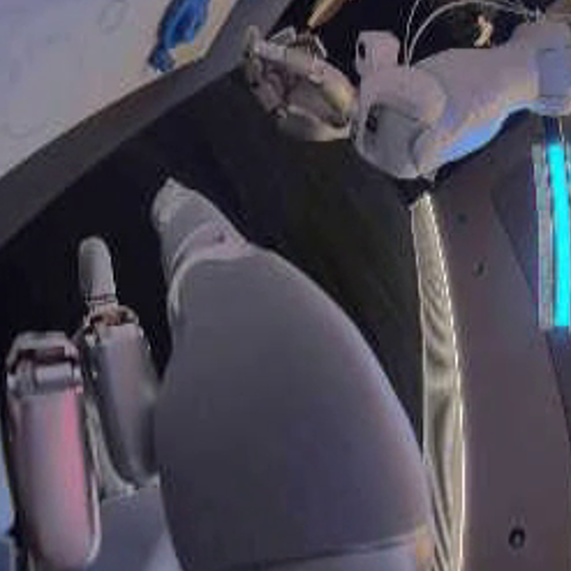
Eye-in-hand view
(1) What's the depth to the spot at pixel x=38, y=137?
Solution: 16.3 cm.
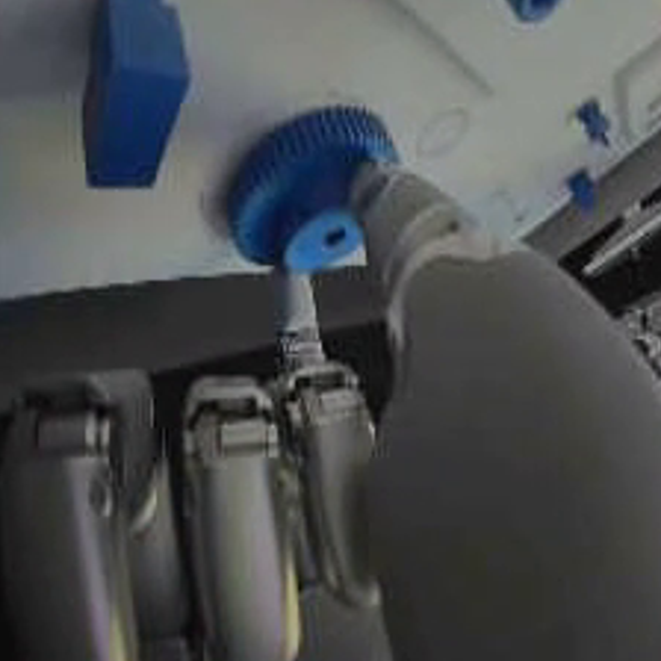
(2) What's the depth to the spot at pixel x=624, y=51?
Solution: 13.2 cm.
